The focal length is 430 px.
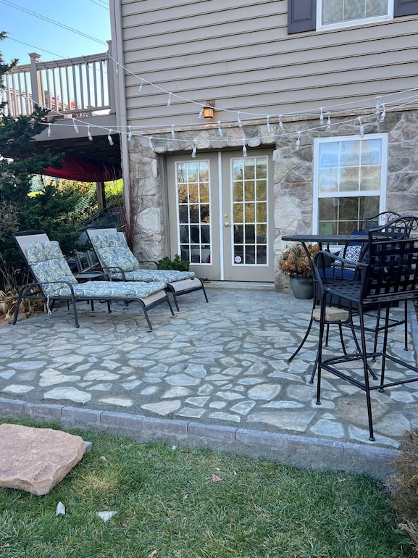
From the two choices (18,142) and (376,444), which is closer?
(376,444)

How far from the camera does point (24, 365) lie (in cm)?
344

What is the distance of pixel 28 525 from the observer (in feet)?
5.67

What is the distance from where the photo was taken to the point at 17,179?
554 cm

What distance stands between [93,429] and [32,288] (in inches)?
127

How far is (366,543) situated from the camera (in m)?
1.59

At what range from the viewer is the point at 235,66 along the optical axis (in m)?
6.02

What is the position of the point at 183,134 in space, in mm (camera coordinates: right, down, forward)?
(-378, -2155, 6412)

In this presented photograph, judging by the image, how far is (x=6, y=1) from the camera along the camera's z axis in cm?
1402

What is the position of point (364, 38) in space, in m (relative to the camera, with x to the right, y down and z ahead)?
(1.92, -2.99, 5.33)

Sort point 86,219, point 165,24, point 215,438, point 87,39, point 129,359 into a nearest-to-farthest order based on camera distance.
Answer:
point 215,438
point 129,359
point 165,24
point 86,219
point 87,39

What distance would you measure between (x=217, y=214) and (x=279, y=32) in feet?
8.50

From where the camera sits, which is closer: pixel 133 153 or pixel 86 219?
pixel 133 153

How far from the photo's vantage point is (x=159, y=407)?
8.54ft

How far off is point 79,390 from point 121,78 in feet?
17.5

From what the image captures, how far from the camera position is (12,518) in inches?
69.7

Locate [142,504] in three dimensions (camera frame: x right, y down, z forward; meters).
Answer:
(-0.29, 0.98, 1.84)

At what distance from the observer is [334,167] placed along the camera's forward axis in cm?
567

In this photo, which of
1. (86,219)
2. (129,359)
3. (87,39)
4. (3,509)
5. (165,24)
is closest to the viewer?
(3,509)

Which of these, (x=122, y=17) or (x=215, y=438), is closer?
(x=215, y=438)

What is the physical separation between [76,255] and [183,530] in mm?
5156

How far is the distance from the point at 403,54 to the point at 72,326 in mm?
5027

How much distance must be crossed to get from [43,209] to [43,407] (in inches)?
146
